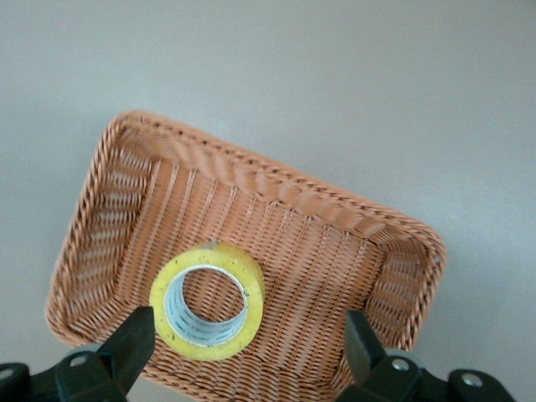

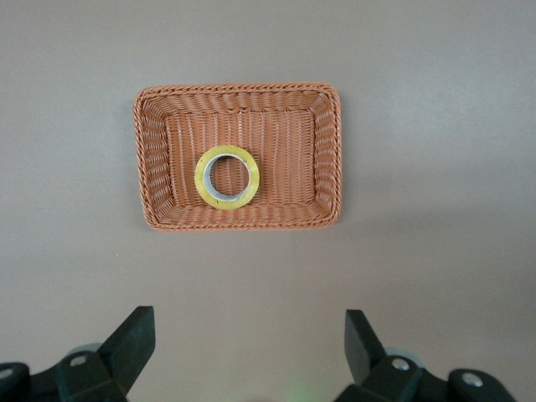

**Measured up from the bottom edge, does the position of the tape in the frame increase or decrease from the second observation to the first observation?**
decrease

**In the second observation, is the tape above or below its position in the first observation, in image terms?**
above

